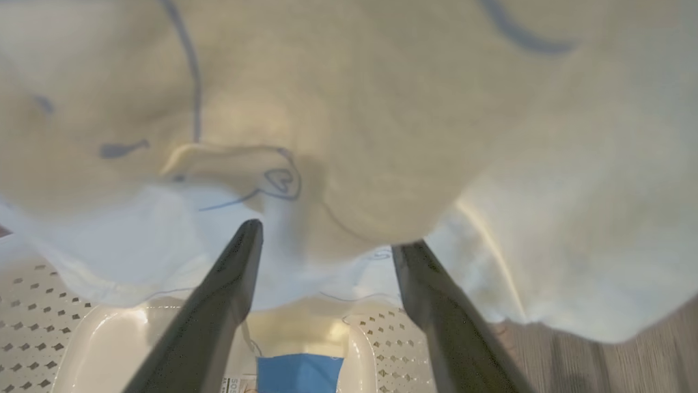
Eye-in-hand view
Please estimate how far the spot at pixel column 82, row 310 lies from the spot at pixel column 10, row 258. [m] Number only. 0.057
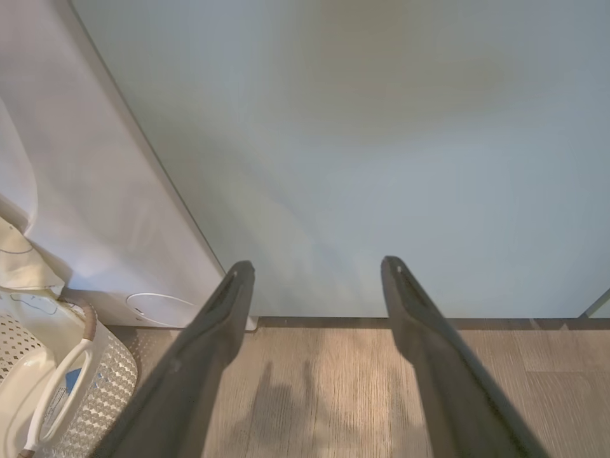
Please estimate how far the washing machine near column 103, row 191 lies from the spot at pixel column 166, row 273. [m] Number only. 0.128
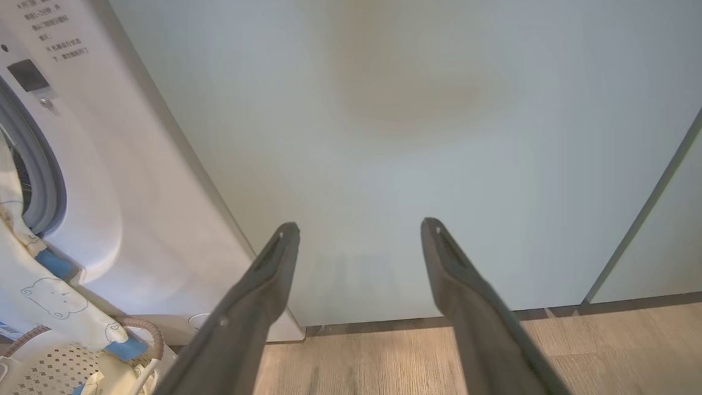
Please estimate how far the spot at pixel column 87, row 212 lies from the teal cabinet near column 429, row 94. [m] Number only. 0.378
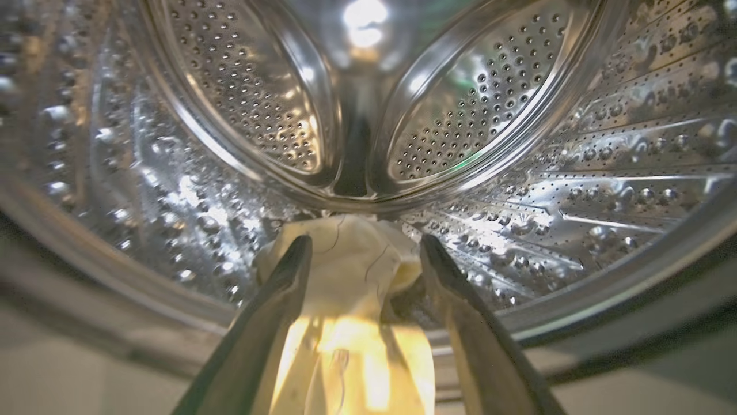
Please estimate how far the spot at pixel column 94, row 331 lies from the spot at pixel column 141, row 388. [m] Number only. 0.036
